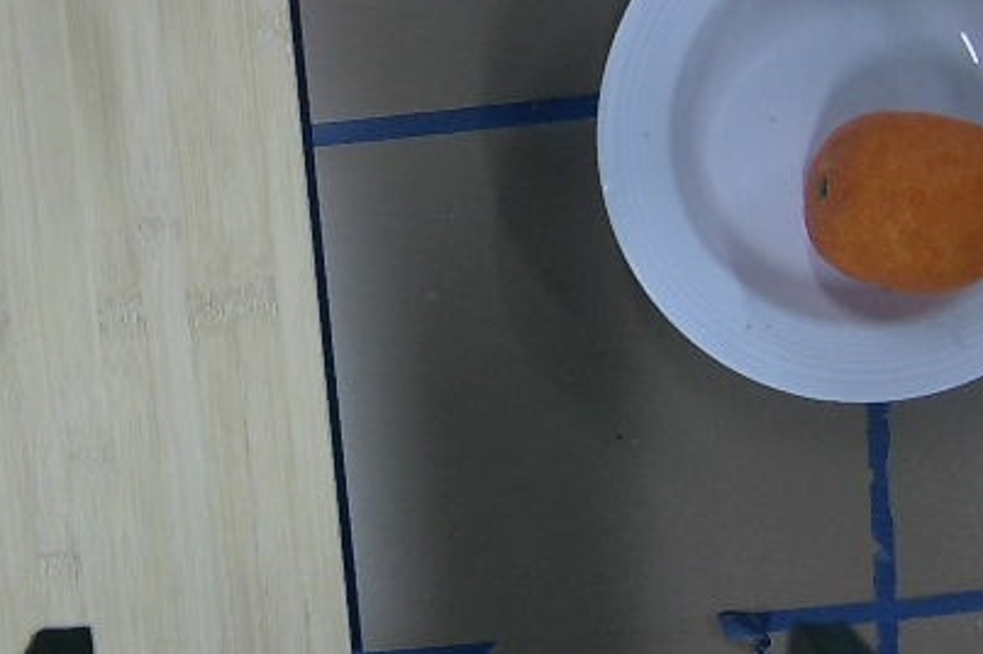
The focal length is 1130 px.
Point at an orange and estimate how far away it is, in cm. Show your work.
Position in the image: (913, 196)
Edge pixels: (914, 113), (914, 291)
Size in pixels = 291 − 113 = 178 px
Actual size ≈ 6.8 cm
Depth = focal length × actual size ÷ size in pixels = 1130 × 6.8 ÷ 178 = 43.2 cm
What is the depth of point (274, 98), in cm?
47.6
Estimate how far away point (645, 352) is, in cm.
49.6
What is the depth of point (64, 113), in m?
0.48
